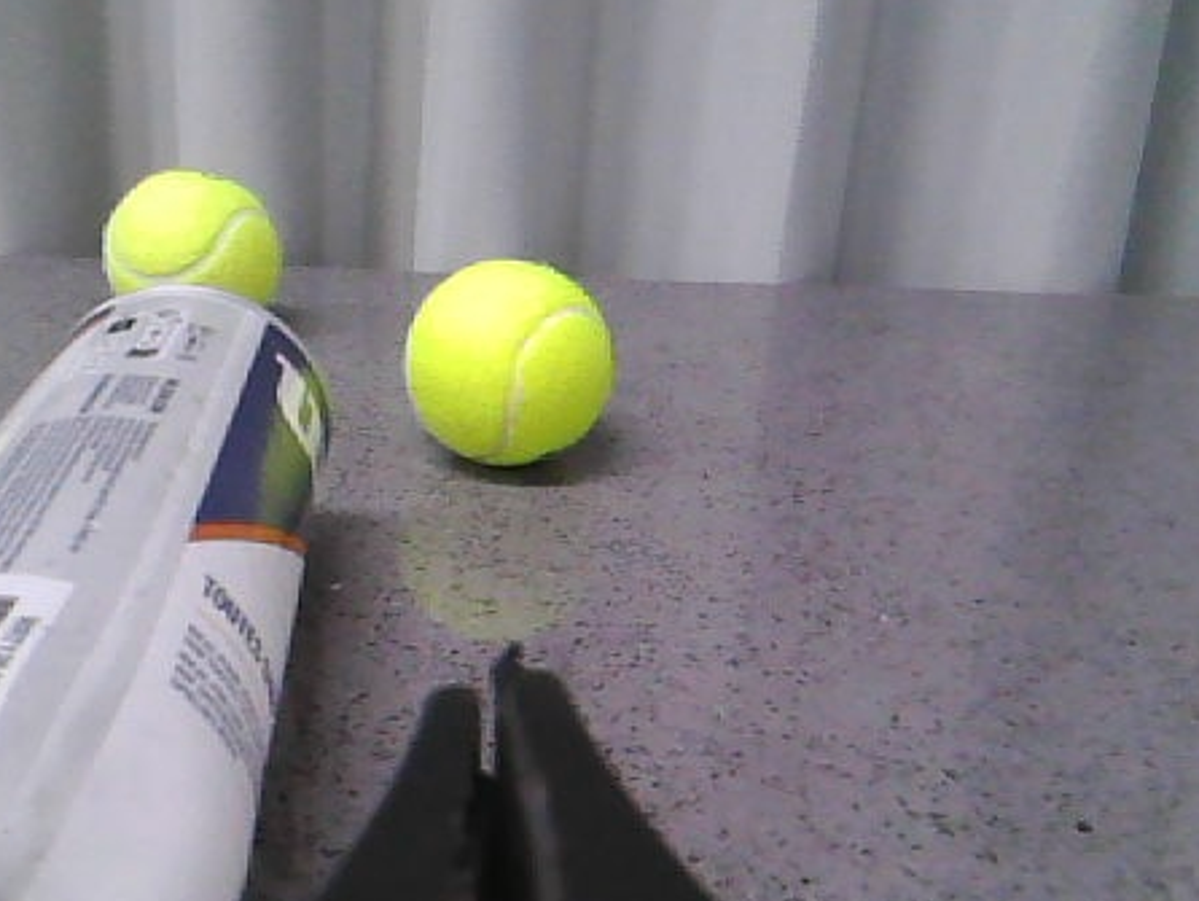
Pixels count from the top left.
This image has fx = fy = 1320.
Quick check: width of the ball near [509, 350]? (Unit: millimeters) 66 millimeters
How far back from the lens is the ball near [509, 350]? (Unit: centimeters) 40.1 centimeters
